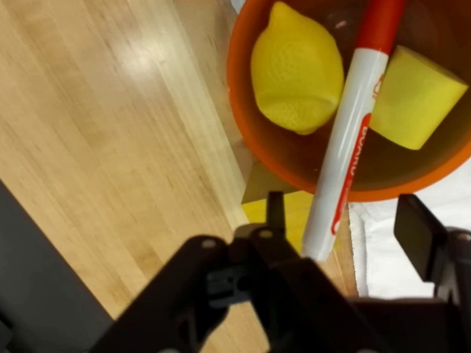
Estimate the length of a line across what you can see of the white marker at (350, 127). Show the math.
Real size ≈ 1.4 cm
Endpoints: (334, 122), (366, 132)
Size in pixels = √((366 - 334)² + (132 - 122)²) = 34 px
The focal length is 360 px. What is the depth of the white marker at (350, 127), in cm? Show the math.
Depth = focal length · real size / size in pixels = 360 · 1.4 / 34 = 14.8 cm
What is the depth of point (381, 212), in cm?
26.8
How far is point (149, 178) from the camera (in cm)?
28.0
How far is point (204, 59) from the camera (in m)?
0.223
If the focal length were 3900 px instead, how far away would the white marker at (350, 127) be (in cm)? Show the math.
Depth = focal length · real size / size in pixels = 3900 · 1.4 / 34 = 160.6 cm
